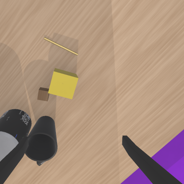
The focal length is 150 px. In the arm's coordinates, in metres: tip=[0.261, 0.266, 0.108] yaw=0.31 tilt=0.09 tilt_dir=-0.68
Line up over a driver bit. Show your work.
Driver bit: at (60, 46)
Going straight down, the gripper lands at: (69, 98)
Error right in the image ≈ -0.014 m
Error up in the image ≈ 0.102 m
Image right, in the arm's axes = (cos(yaw), sin(yaw)) = (cos(0.31), sin(0.31)) = (0.952, 0.305)
Image up, in the arm's axes = (-sin(yaw), cos(yaw)) = (-0.305, 0.952)
Move = error right × image right + error up × image up = -0.014 × (0.952, 0.305) + 0.102 × (-0.305, 0.952) = (-0.044, 0.093) m
Target = tip + move = (0.261, 0.266) + (-0.044, 0.093) = (0.217, 0.359) m
Distance to move = √((-0.044)² + 0.093²) = 0.103 m
Lined up to begin with (within 0.02 m)? 0.103 ≥ 0.02, so no
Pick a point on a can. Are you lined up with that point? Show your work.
Can: at (4, 135)
Going straight down, the gripper lands at: (69, 98)
Error right in the image ≈ -0.116 m
Error up in the image ≈ -0.046 m
Image right, in the arm's axes = (cos(yaw), sin(yaw)) = (cos(0.31), sin(0.31)) = (0.952, 0.305)
Image up, in the arm's axes = (-sin(yaw), cos(yaw)) = (-0.305, 0.952)
Move = error right × image right + error up × image up = -0.116 × (0.952, 0.305) + (-0.046) × (-0.305, 0.952) = (-0.096, -0.079) m
Target = tip + move = (0.261, 0.266) + (-0.096, -0.079) = (0.165, 0.187) m
Distance to move = √((-0.096)² + (-0.079)²) = 0.124 m
Lined up (within 0.02 m)? 0.124 ≥ 0.02, so no
